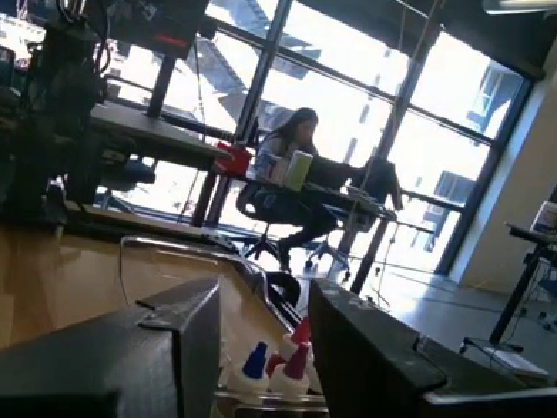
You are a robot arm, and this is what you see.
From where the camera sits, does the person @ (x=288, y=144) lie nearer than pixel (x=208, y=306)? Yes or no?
No
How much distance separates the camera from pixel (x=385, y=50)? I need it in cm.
Close to 404.1 centimetres.
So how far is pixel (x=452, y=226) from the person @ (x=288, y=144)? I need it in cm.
Somewhere around 269.1 centimetres.
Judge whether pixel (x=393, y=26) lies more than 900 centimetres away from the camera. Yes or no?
No
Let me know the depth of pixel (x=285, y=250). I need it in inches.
Around 145.1 inches.
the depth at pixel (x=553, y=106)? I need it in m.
About 4.617 metres from the camera.
